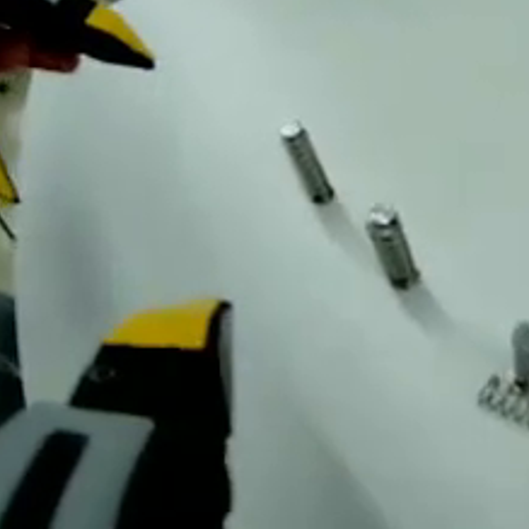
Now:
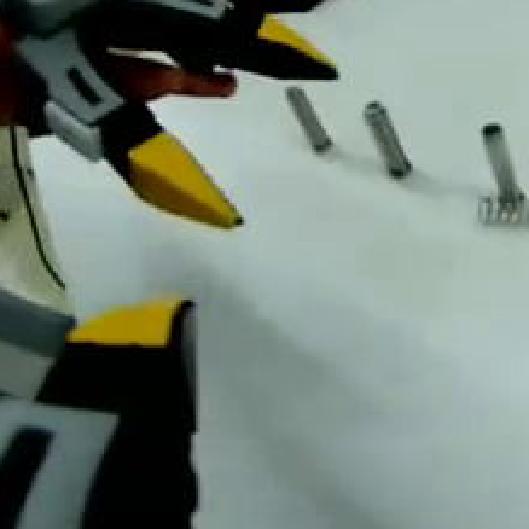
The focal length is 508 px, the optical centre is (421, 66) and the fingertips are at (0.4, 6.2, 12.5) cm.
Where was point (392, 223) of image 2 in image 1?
[380, 351]
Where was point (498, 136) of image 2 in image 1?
out of view
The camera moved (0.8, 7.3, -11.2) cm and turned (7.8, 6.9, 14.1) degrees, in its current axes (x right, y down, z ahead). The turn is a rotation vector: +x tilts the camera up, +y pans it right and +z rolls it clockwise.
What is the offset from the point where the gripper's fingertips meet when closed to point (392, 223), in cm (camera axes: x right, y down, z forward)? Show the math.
Same point in image 1: (380, 351)
Lens distortion: too large to triangulate
Estimated depth ≈ 30.3 cm
Right of the camera ≈ -1.8 cm
Down from the camera ≈ 9.7 cm
From the fingertips = (right, down, depth) - fingertips = (-1.8, 9.7, 30.3) - (0.4, 6.2, 12.5) = (-2.2, 3.5, 17.8) cm
Between the fingers? no
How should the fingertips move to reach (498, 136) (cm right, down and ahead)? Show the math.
Same point in image 1: out of view, so can't triangulate
Estimated depth ≈ 25.8 cm
Right of the camera = (x - centre x) * depth / focal length = (498 - 421) * 25.8 / 508 = 3.9 cm
Down from the camera = (y - centre y) * depth / focal length = (136 - 66) * 25.8 / 508 = 3.6 cm
From the fingertips = (right, down, depth) - fingertips = (3.9, 3.6, 25.8) - (0.4, 6.2, 12.5) = (3.5, -2.6, 13.3) cm
Between the fingers? no
